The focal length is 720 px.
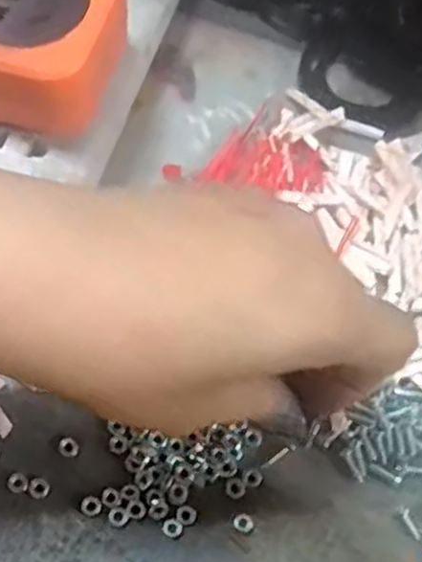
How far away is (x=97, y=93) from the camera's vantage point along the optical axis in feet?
0.921

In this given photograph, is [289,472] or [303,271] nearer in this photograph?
[303,271]

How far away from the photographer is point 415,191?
0.332 meters

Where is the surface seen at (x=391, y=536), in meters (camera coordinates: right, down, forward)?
(0.068, 0.096, 0.270)

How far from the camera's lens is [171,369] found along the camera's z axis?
0.578ft

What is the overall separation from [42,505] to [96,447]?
29mm

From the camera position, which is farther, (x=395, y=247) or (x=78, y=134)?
(x=395, y=247)

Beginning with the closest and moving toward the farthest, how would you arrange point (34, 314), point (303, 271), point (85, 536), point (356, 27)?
point (34, 314) → point (303, 271) → point (85, 536) → point (356, 27)

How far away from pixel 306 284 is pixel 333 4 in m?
0.223

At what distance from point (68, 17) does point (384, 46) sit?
163 millimetres

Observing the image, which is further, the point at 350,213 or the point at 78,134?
the point at 350,213

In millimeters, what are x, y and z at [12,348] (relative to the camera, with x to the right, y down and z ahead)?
(-46, 15, 162)

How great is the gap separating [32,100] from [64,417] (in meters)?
0.117

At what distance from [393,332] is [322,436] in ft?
0.291

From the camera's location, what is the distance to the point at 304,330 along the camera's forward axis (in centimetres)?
18.5

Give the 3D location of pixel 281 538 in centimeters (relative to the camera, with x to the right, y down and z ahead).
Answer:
(2.7, 9.5, 26.1)

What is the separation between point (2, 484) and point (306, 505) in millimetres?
115

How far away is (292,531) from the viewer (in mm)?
264

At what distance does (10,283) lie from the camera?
0.159 m

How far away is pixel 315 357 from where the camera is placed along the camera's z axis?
0.190 m

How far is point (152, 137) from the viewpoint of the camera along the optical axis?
32.5 centimetres

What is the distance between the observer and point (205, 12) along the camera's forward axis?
36.1 centimetres

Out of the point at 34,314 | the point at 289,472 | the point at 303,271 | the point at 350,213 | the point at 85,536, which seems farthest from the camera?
the point at 350,213
